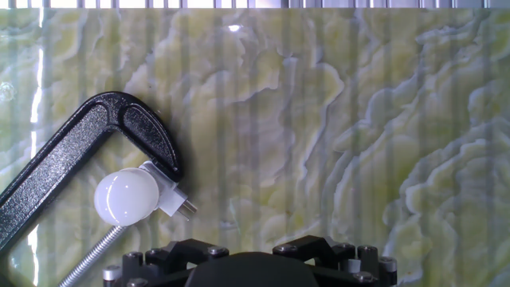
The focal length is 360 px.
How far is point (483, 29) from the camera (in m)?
0.426
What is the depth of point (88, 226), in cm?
41.7
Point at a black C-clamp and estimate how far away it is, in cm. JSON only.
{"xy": [112, 112], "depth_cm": 40.1}
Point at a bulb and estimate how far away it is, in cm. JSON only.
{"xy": [126, 195], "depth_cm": 31.4}
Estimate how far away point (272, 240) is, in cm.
42.1
